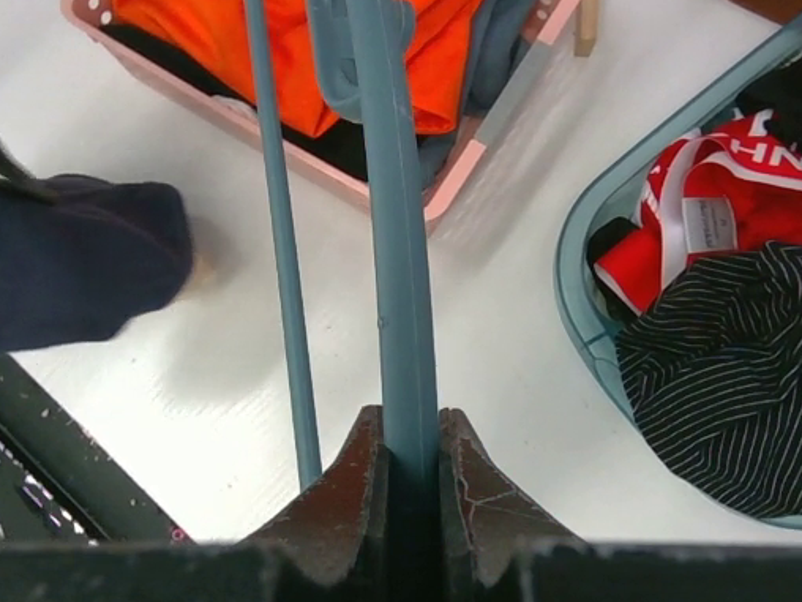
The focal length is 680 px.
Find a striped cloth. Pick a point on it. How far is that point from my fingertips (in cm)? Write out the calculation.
Where the fingertips would meet: pixel (417, 419), depth ≈ 15.0 cm
Striped cloth: pixel (750, 359), depth ≈ 36.3 cm
Ahead = object depth - fingertip depth = 36.3 - 15.0 = 21.3 cm
Right of the fingertips ≈ 17.6 cm
Down from the fingertips ≈ -0.8 cm
Straight-line distance = sqrt(ahead^2 + right^2 + down^2) = sqrt(21.3^2 + 17.6^2 + (-0.8)^2) = 27.6 cm
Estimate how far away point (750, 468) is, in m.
0.350
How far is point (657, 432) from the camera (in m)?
0.361
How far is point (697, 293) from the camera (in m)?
0.379
